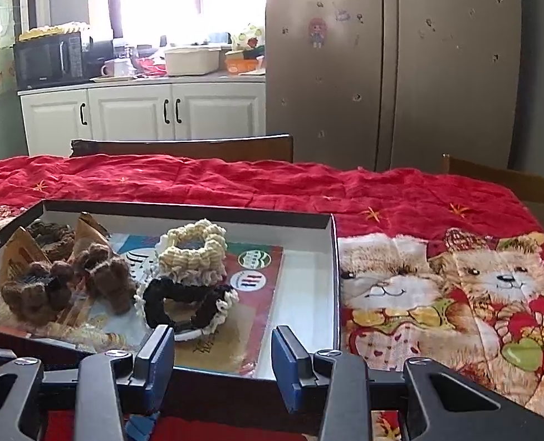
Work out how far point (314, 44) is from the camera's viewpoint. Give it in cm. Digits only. 129
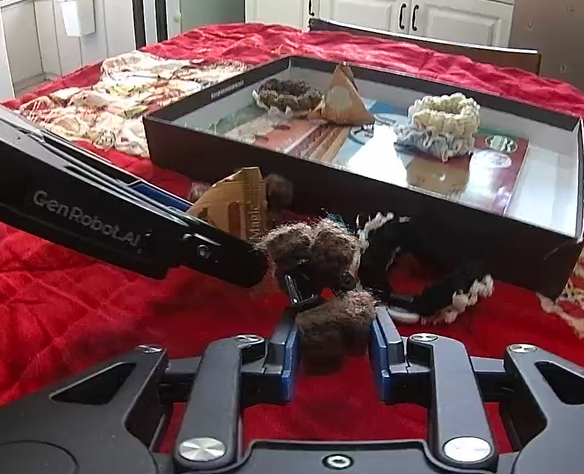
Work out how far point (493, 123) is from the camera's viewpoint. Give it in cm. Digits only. 39
